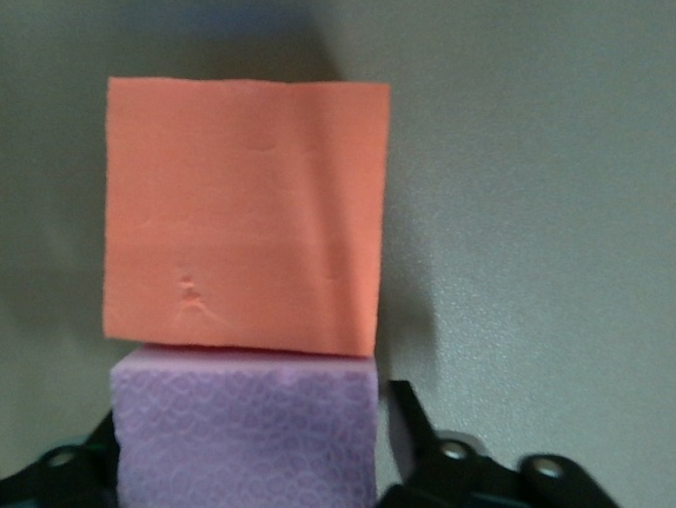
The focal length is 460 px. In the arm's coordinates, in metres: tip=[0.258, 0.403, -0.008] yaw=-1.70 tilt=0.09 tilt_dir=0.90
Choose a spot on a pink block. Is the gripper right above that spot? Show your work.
Pink block: pixel (246, 426)
Spot straight below the gripper: (271, 393)
Gap right in the picture ≈ 0.004 m
Gap up in the picture ≈ 0.020 m (as if seen from straight overhead; perspective puts the point's pixel below the landing spot)
Picture right, in the arm's axes = (cos(yaw), sin(yaw)) = (cos(-1.70), sin(-1.70)) = (-0.129, -0.992)
Picture up, in the arm's axes = (-sin(yaw), cos(yaw)) = (0.992, -0.129)
Move = gap right × picture right + gap up × picture up = 0.004 × (-0.129, -0.992) + 0.020 × (0.992, -0.129) = (0.019, -0.007) m
Target = tip + move = (0.258, 0.403) + (0.019, -0.007) = (0.277, 0.396) m
Length of the move = √(0.019² + (-0.007)²) = 0.02025 m
Lined up (within 0.02 m)? 0.02025 ≥ 0.02, so no
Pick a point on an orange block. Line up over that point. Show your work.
Orange block: pixel (246, 213)
Spot straight below the gripper: (271, 393)
Gap right in the picture ≈ 0.004 m
Gap up in the picture ≈ 0.067 m
Picture right, in the arm's axes = (cos(yaw), sin(yaw)) = (cos(-1.70), sin(-1.70)) = (-0.129, -0.992)
Picture up, in the arm's axes = (-sin(yaw), cos(yaw)) = (0.992, -0.129)
Move = gap right × picture right + gap up × picture up = 0.004 × (-0.129, -0.992) + 0.067 × (0.992, -0.129) = (0.066, -0.013) m
Target = tip + move = (0.258, 0.403) + (0.066, -0.013) = (0.324, 0.390) m
Length of the move = √(0.066² + (-0.013)²) = 0.067 m
Lined up to begin with (within 0.02 m)? 0.067 ≥ 0.02, so no
